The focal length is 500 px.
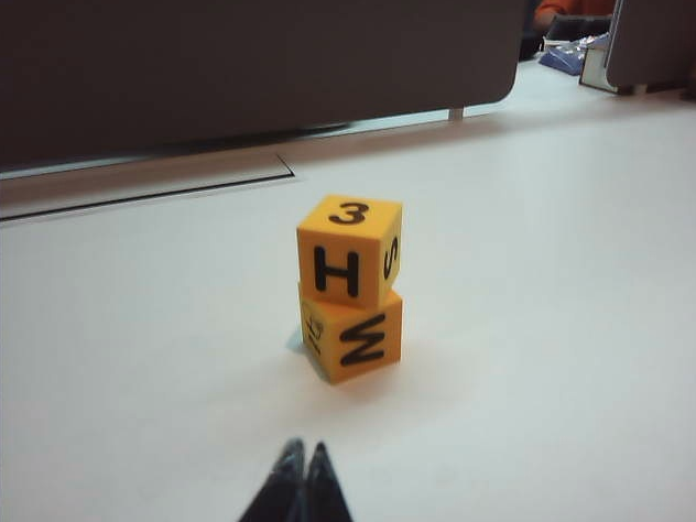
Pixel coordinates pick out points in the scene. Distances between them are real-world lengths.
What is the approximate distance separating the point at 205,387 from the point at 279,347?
0.055 m

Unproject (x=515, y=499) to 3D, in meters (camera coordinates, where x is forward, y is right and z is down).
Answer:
(0.245, 0.083, 0.117)

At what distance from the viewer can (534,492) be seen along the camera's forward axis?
0.248 m

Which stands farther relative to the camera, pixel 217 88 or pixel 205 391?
pixel 217 88

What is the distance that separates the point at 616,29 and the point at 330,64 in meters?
0.526

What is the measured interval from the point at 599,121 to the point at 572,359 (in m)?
0.616

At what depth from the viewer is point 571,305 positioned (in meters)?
0.381

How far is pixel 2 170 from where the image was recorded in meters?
0.663

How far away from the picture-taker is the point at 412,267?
0.436 m

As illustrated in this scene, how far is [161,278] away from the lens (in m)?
0.431

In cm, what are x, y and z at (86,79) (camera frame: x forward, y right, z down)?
(60.9, -31.3, -21.7)

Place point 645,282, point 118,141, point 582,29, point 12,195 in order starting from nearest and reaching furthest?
1. point 645,282
2. point 12,195
3. point 118,141
4. point 582,29

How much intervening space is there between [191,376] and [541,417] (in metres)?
0.218

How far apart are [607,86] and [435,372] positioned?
0.885 metres

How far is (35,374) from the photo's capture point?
33.3cm

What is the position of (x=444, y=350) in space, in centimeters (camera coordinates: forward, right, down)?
(34.1, 6.6, 6.2)

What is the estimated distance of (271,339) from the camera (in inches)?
14.02

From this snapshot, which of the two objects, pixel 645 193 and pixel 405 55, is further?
pixel 405 55

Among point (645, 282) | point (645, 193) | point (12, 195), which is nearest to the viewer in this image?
point (645, 282)

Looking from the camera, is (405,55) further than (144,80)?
Yes

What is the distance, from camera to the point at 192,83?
65.2cm

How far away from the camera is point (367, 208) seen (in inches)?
12.08

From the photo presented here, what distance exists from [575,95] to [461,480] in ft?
2.980
